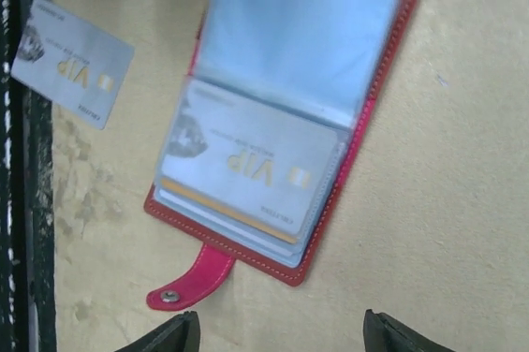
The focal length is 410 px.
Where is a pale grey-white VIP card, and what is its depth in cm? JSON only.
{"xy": [71, 63], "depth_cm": 25.5}
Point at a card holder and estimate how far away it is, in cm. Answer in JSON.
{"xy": [278, 91], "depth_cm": 20.2}
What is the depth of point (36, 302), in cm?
28.6
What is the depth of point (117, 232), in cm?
25.5
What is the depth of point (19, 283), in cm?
28.7
